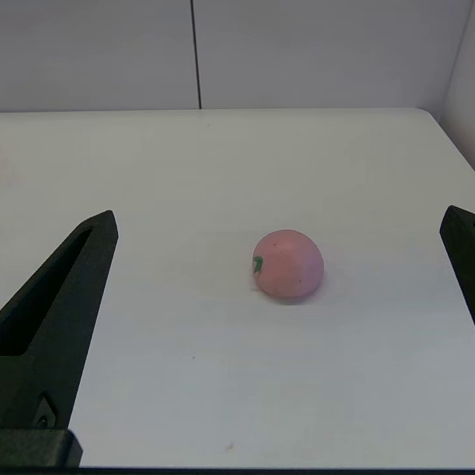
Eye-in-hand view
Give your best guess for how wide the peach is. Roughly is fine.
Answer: Approximately 7 cm.
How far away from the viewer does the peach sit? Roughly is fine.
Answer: It's 39 cm away.
